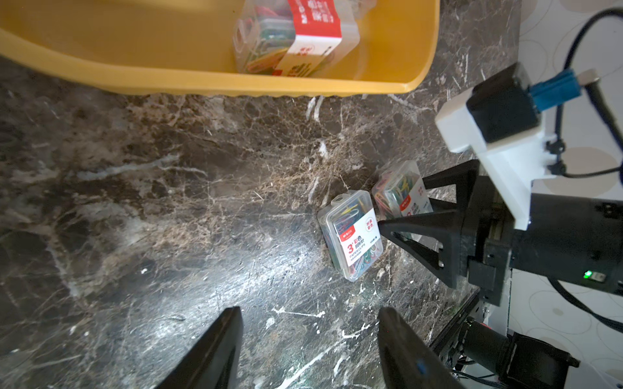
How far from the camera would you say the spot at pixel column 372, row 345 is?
275 millimeters
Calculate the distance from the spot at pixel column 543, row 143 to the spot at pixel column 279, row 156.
167 millimeters
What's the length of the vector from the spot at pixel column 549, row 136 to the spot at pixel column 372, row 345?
264 millimeters
